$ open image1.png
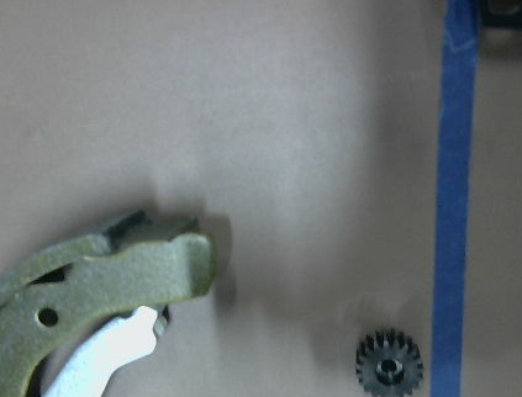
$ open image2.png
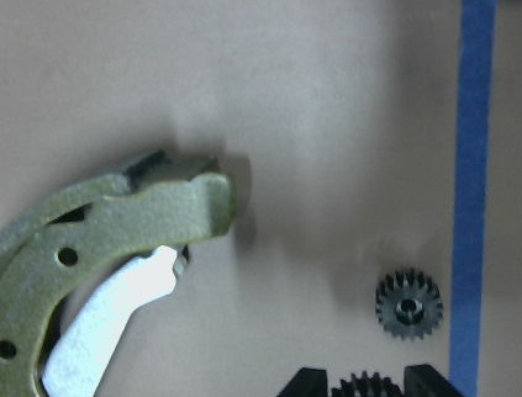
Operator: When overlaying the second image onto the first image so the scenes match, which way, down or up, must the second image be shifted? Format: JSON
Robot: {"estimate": "down"}
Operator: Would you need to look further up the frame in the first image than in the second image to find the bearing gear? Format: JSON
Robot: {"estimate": "no"}
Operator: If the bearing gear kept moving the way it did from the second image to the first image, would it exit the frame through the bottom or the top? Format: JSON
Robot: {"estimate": "the bottom"}
